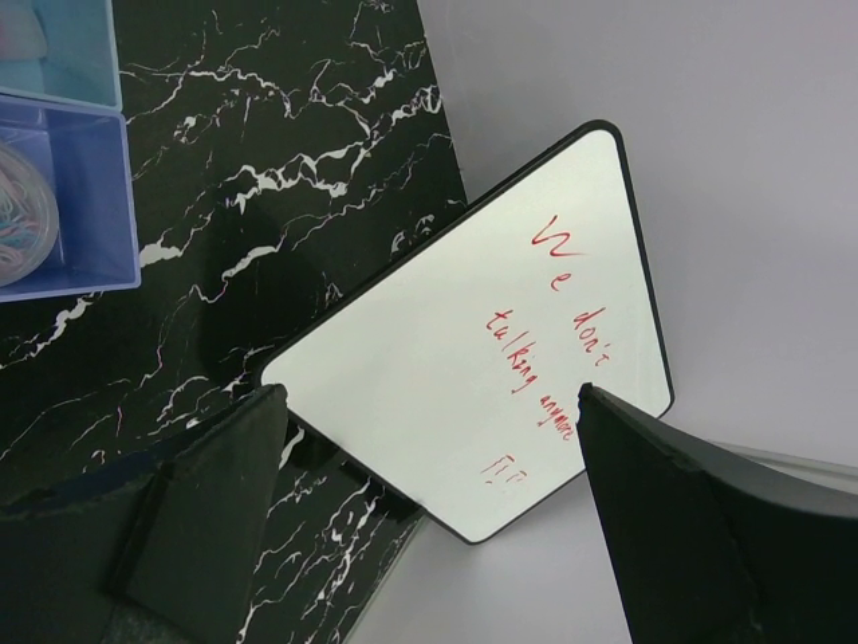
the white board at (445, 376) offset from the gripper tips along pointing direction	161 mm
distance from fingertips to the light blue bin at (78, 73)	226 mm
the white board at (445, 376) lateral side vs the fingertips	right
